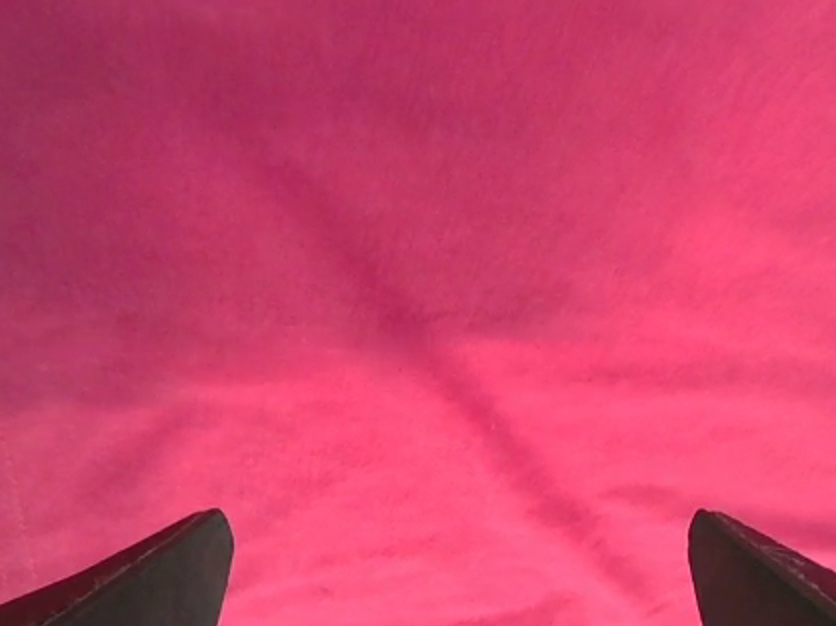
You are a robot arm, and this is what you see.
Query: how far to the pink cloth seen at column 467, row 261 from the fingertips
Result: My estimate: 5 centimeters.
